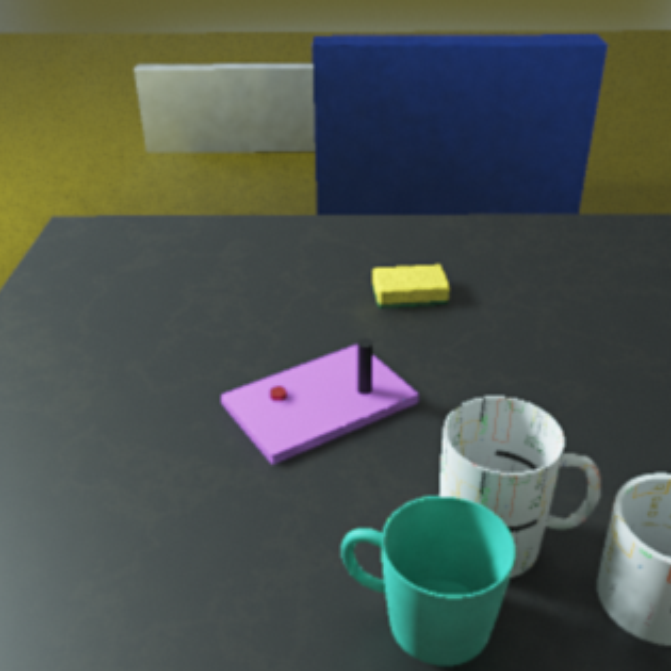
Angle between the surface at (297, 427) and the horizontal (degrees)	0
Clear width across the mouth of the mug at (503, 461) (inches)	4
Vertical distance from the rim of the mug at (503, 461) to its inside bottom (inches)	5
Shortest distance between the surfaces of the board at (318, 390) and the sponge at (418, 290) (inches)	4
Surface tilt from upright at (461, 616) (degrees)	5
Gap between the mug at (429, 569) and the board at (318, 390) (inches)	7
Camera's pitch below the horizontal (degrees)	34
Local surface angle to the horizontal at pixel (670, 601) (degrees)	89
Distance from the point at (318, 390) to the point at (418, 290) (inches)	9
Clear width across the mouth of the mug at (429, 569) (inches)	4
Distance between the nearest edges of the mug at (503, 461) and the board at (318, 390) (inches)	6
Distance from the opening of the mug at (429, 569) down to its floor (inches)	3
